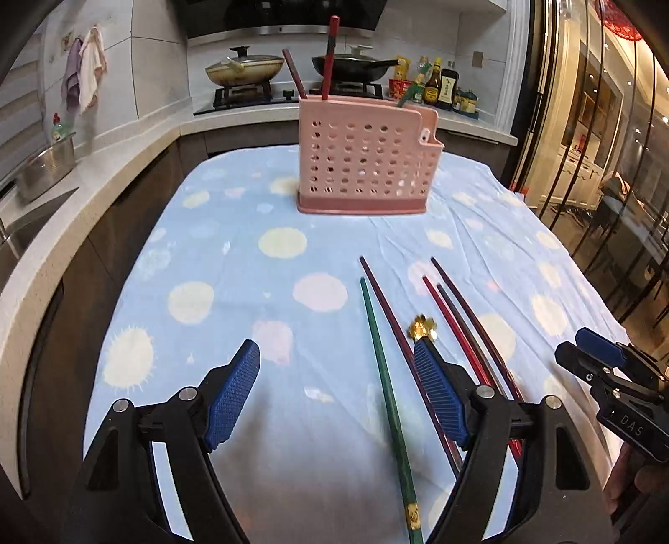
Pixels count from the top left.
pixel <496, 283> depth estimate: 25.7cm
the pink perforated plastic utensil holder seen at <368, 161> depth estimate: 28.3cm
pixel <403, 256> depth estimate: 27.7cm
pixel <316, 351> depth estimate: 19.1cm
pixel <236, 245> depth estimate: 27.2cm
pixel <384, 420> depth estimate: 15.4cm
